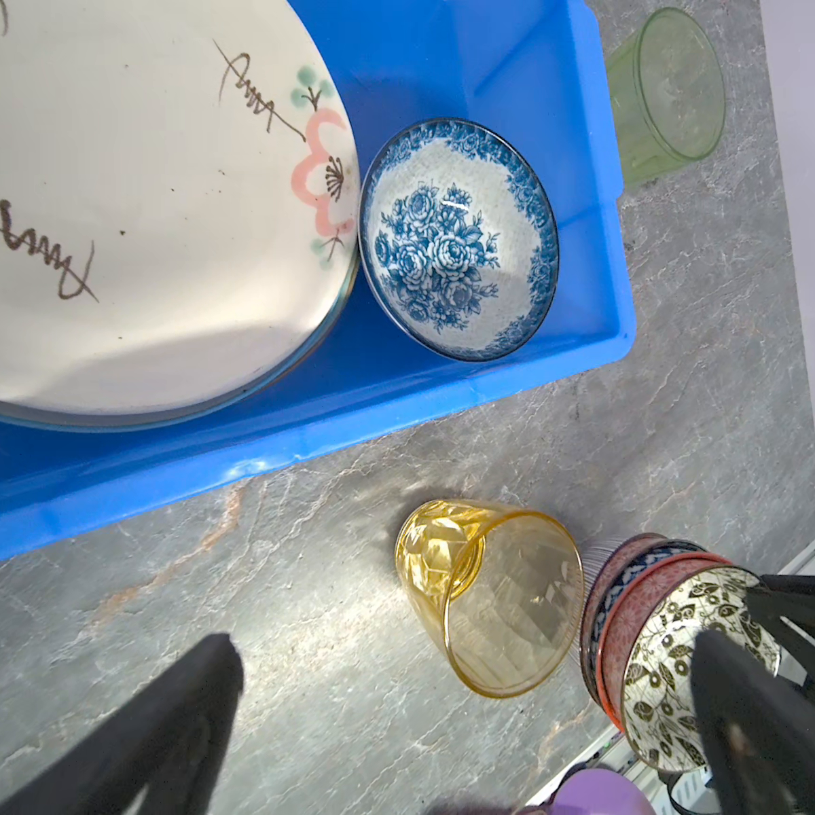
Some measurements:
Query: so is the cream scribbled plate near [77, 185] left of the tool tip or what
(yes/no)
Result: yes
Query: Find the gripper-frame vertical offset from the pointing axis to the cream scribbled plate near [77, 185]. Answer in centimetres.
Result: up by 7.7 centimetres
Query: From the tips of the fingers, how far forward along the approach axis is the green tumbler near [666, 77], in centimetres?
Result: about 25.8 centimetres
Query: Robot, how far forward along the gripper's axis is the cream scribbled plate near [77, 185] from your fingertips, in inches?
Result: about 5.6 inches
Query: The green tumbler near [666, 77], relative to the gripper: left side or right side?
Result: right
